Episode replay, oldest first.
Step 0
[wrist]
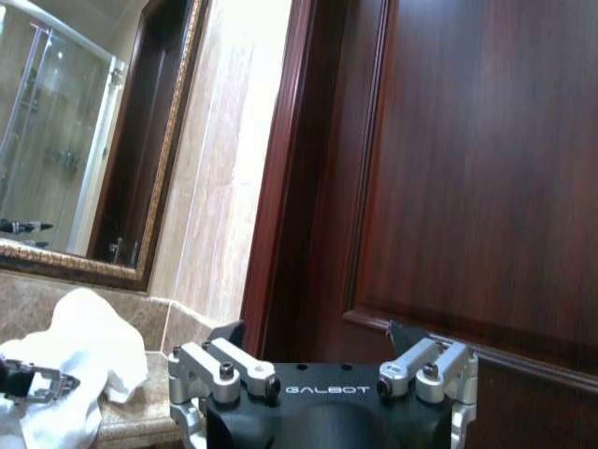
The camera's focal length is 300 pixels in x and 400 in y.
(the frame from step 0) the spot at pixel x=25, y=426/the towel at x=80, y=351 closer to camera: spot at pixel x=25, y=426
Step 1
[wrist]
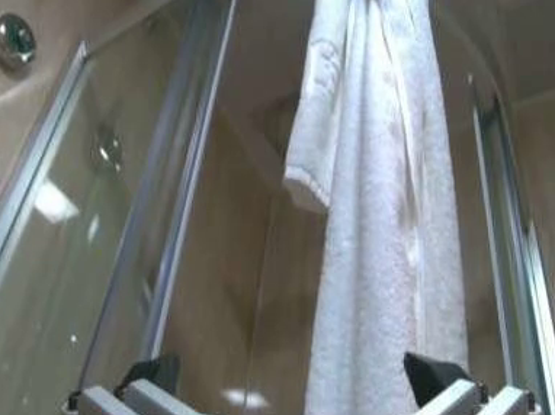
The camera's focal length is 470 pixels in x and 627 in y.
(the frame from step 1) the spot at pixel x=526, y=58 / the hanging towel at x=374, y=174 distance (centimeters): 115.0
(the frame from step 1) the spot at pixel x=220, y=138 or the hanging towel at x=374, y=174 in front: hanging towel at x=374, y=174
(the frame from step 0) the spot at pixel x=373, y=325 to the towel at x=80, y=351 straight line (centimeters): 49.8
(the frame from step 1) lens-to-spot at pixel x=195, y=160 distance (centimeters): 71.3
